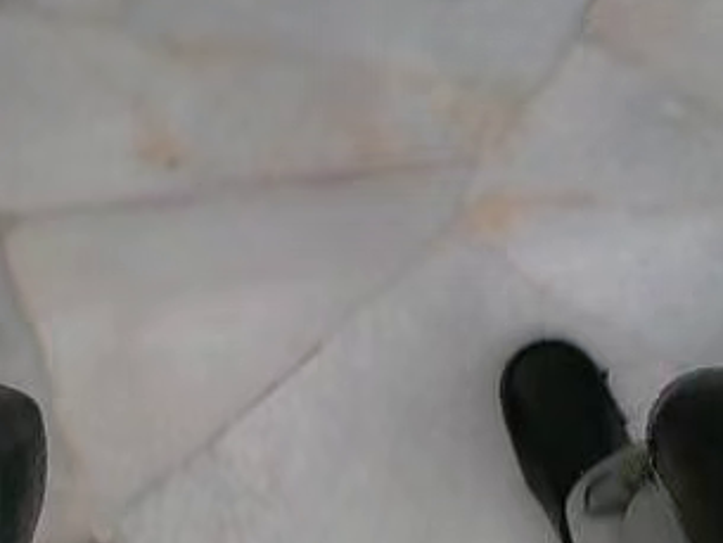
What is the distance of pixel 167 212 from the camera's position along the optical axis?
26.21 inches

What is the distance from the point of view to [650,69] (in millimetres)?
637

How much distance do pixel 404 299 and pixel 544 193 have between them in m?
0.11

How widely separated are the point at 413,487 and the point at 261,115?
0.27m

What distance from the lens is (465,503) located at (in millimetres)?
641

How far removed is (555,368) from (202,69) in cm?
30.8

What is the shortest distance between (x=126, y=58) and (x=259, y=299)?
19.1 cm

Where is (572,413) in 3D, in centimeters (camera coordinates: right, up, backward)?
(12.7, -8.7, -59.3)

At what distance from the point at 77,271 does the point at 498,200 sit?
29.5 cm

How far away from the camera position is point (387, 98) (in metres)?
0.65

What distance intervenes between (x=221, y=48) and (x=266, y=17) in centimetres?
3.6

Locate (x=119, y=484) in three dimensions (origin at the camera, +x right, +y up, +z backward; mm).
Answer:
(-172, -152, -666)

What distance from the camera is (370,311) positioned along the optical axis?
2.132 ft

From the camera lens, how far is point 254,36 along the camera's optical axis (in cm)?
66.0

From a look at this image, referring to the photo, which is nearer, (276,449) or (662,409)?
(662,409)

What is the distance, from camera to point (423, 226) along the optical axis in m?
0.65

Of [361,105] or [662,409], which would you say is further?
[361,105]

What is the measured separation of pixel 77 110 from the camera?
674mm

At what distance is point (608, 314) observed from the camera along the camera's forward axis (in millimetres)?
638

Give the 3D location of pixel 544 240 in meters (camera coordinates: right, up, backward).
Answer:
(0.117, 0.019, -0.641)
